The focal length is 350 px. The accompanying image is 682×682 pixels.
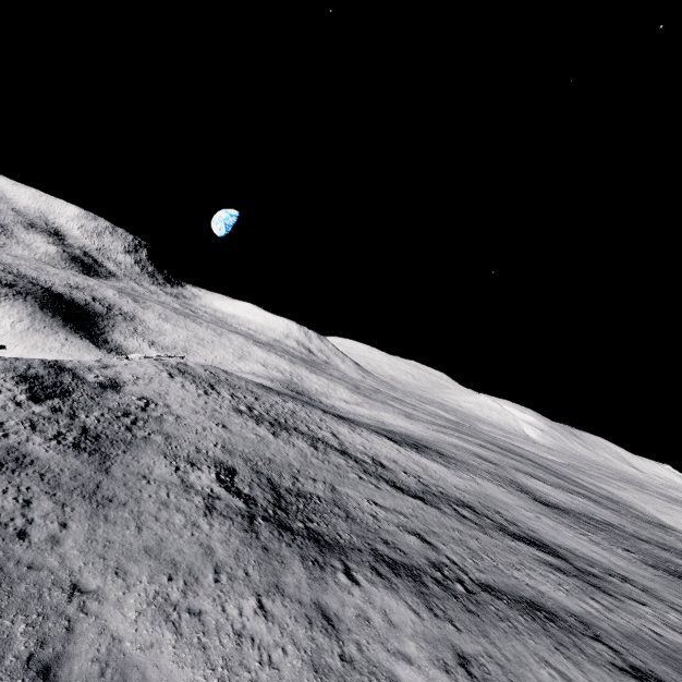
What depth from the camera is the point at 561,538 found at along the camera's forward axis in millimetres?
29869

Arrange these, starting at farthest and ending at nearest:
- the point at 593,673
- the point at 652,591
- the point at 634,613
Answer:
the point at 652,591
the point at 634,613
the point at 593,673

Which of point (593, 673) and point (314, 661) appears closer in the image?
point (314, 661)

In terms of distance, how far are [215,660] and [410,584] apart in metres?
8.47

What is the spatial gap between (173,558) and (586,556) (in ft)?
102

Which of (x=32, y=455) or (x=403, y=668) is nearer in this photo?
(x=403, y=668)

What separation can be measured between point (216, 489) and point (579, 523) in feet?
138

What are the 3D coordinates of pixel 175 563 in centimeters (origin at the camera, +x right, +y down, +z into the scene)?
(-496, 677, 1049)

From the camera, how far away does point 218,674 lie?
7.57m

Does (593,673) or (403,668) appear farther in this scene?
(593,673)

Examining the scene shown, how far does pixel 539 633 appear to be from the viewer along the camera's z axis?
13.4 meters

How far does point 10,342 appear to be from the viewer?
7133 centimetres

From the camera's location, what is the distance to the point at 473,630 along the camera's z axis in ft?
40.0

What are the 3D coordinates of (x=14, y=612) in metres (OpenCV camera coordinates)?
(-6.93, 5.82, 7.42)

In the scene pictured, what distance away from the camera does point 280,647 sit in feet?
28.8

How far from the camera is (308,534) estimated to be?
15.0 m

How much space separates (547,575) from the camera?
1978 centimetres

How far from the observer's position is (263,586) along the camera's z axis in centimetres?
1073

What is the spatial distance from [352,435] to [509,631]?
28696 mm

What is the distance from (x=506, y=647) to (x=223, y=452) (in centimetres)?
1651

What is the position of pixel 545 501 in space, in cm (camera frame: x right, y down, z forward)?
(2660, 2124, 4531)

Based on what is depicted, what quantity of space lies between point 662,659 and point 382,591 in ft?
41.6

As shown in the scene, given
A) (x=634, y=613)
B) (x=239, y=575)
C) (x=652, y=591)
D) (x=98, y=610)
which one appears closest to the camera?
(x=98, y=610)
